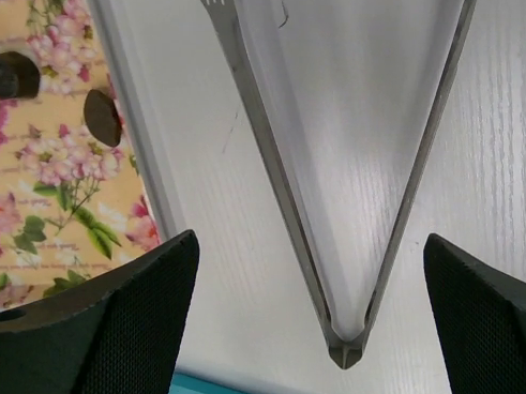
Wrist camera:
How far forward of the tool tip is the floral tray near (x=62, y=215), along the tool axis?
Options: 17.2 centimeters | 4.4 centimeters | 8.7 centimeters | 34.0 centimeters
8.7 centimeters

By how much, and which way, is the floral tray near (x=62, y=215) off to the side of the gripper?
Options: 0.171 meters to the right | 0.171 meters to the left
0.171 meters to the left

